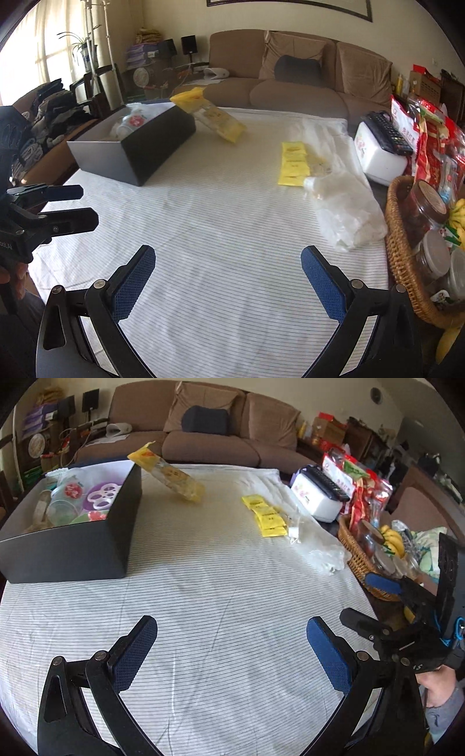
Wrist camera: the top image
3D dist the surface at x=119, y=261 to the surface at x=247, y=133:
45.6 cm.
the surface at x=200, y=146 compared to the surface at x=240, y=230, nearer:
The surface at x=240, y=230.
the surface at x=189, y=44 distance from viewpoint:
136.2 cm.
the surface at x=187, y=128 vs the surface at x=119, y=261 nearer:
The surface at x=119, y=261.
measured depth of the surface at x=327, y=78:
111.2 cm.
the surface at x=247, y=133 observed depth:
50.6 cm.
